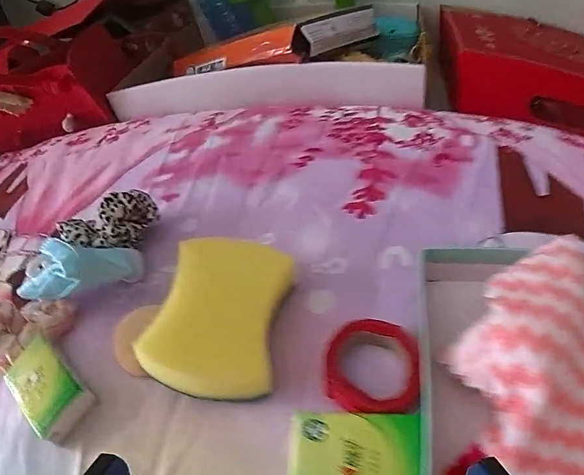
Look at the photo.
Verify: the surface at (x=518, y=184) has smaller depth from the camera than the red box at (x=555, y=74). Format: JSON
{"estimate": true}
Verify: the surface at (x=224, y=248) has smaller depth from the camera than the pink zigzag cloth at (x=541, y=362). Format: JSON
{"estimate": false}
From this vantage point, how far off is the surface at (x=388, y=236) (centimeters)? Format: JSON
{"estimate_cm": 28}
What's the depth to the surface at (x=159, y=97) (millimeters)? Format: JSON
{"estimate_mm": 490}
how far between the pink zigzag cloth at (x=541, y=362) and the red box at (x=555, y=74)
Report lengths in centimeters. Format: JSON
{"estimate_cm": 41}
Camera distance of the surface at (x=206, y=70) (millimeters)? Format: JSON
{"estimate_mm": 501}
